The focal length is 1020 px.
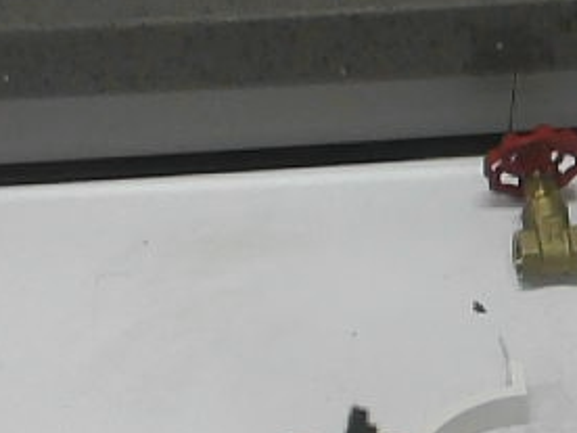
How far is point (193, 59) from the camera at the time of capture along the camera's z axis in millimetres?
521

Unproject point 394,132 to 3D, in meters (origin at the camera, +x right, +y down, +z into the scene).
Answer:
(0.057, -0.045, 0.555)

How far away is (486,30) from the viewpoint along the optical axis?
504 millimetres

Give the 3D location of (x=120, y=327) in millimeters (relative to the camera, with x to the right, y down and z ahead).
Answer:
(-79, 52, 485)

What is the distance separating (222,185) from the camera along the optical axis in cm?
55.6

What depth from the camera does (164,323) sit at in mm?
484

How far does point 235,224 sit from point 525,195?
5.83 inches

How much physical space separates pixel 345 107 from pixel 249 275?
107 mm

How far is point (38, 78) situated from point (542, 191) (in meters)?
0.258

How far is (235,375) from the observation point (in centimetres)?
45.7

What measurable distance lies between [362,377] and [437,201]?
12.2 centimetres

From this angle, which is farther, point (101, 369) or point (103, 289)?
point (103, 289)

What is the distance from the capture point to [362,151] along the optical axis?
0.566m

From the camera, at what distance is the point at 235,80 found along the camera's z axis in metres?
0.530

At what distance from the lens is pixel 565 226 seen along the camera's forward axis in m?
0.476

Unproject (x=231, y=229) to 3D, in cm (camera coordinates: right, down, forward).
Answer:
(-2.9, 0.7, 52.9)

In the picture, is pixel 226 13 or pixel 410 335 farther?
pixel 226 13

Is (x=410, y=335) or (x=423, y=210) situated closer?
(x=410, y=335)

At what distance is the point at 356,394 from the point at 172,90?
0.192m

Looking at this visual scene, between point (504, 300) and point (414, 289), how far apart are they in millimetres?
43

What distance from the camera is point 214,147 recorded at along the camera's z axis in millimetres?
564
